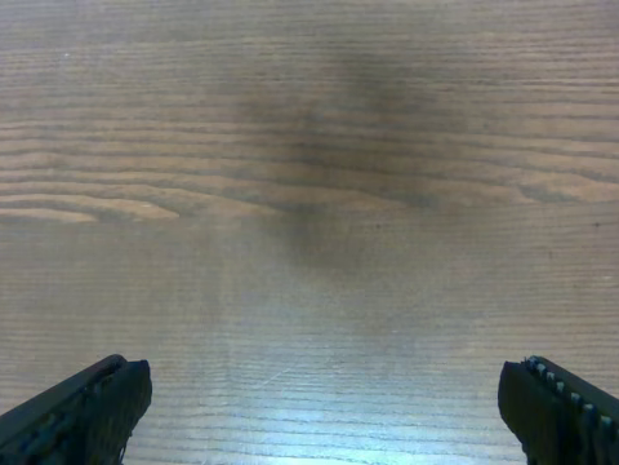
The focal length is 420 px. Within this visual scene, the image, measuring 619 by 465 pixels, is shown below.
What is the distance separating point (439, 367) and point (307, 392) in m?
0.09

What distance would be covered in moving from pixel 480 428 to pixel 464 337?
5.6 cm

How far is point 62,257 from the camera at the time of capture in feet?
1.00

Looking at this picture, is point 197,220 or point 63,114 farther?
point 63,114

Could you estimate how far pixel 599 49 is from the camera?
0.982 ft

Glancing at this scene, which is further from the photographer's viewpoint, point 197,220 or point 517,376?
point 197,220

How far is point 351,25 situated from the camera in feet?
1.05

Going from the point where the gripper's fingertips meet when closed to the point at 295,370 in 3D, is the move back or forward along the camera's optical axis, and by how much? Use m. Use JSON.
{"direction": "forward", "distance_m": 0.181}

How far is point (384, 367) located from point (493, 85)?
0.707 ft

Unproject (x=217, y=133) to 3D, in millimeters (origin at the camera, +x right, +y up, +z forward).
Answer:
(-68, 73, 313)

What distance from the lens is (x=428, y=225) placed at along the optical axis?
0.29m

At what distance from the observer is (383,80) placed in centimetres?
31.0

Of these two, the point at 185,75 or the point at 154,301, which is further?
the point at 185,75

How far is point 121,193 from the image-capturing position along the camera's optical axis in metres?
0.31

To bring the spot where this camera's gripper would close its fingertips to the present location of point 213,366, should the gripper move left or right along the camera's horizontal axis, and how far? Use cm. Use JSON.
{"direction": "left", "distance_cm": 6.7}

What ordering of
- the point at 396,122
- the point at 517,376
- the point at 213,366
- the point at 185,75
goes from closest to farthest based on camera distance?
the point at 517,376, the point at 213,366, the point at 396,122, the point at 185,75

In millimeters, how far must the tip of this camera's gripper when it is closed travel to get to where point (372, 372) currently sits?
189

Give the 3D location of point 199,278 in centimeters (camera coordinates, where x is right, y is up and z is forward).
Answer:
(-7.6, -3.2, 29.4)

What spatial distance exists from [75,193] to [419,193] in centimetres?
25.1

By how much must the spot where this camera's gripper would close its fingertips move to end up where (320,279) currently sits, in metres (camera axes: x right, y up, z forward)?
(0.005, 0.002, 0.191)

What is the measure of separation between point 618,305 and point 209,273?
275 mm

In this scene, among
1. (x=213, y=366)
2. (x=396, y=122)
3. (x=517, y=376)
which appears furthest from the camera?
(x=396, y=122)

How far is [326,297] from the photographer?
0.28m

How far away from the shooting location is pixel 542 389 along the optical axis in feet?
0.25

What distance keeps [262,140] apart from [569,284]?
234 millimetres

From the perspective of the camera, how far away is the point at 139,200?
308mm

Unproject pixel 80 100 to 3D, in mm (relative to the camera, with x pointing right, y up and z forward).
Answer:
(-177, 102, 328)
